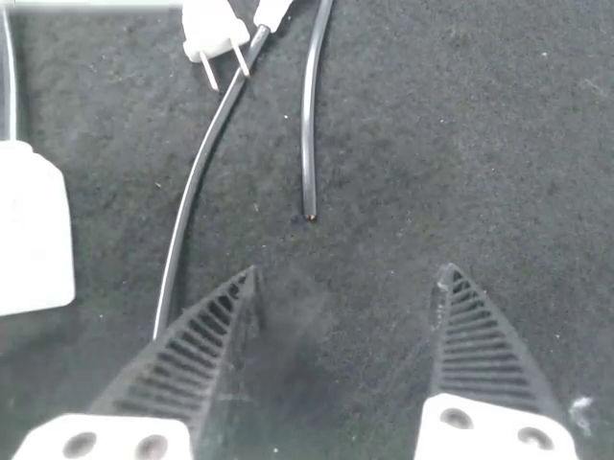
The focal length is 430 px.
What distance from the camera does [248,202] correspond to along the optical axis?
0.16 metres

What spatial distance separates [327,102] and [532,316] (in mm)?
113

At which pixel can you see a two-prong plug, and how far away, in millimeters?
(216,33), 156 millimeters

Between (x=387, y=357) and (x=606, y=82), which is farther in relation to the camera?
(x=606, y=82)

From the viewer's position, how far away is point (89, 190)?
15.7cm

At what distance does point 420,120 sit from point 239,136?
7.2 cm

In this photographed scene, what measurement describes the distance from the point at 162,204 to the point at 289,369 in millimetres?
74

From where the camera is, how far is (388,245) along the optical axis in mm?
164

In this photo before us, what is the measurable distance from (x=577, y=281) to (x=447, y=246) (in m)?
0.05

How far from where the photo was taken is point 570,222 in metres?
0.17

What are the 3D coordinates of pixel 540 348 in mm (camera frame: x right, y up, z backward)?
(88, -46, -162)

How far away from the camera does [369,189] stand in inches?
6.59

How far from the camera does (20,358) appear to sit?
0.475ft

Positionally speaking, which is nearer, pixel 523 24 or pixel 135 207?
pixel 135 207

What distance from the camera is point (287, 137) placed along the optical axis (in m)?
0.17

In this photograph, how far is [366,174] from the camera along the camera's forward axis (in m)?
0.17

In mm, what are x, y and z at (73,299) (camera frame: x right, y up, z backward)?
(-78, -26, -150)

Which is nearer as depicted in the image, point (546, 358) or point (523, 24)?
point (546, 358)
